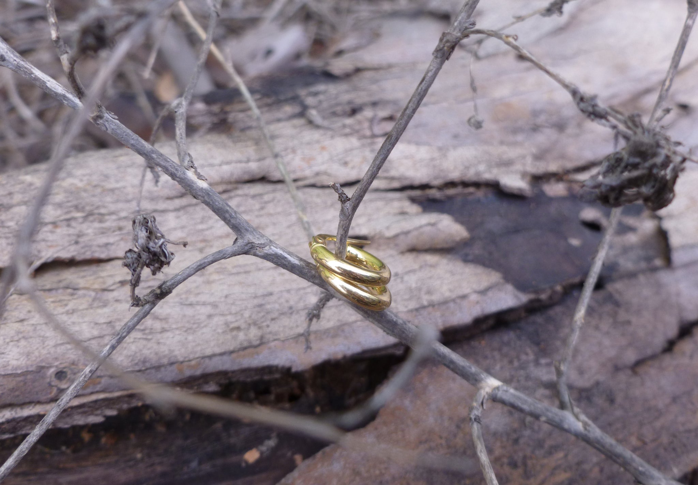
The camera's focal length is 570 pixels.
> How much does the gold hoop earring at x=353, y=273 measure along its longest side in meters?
In the real world, the longest dimension of the gold hoop earring at x=353, y=273 is about 0.014 meters.
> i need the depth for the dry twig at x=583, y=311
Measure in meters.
The dry twig at x=583, y=311 has a depth from the camera of 0.095 meters.
